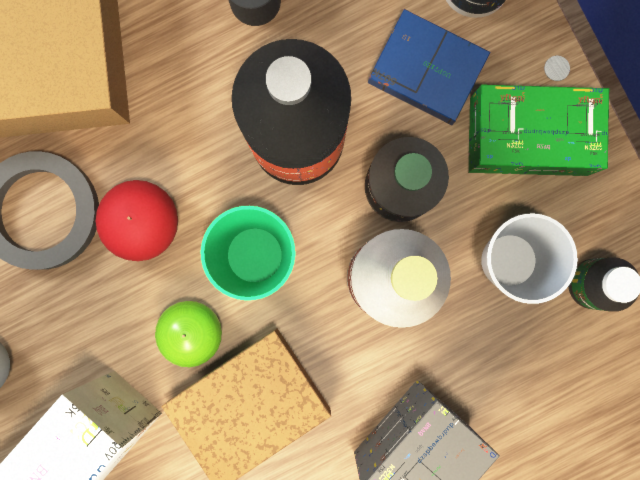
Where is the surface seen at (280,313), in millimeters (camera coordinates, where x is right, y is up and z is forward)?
(-37, -69, 1022)

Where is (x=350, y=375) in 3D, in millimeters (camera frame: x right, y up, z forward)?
(29, -127, 1020)

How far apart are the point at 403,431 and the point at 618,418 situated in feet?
0.853

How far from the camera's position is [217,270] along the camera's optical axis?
0.958m

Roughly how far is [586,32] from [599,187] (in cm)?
88.2

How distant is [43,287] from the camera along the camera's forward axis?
40.28 inches

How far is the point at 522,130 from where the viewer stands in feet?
3.129

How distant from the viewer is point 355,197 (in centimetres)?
102.6

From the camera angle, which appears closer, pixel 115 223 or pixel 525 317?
pixel 115 223

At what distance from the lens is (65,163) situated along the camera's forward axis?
100.3 centimetres

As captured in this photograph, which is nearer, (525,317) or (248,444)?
(248,444)

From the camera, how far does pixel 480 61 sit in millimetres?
1002

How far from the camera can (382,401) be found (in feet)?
3.345

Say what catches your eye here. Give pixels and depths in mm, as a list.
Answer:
- coin (557, 68): 1029 mm
- bottle (605, 284): 923 mm

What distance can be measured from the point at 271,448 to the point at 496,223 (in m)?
0.297

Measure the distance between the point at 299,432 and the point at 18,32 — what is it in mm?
425

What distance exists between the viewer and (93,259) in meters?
1.024
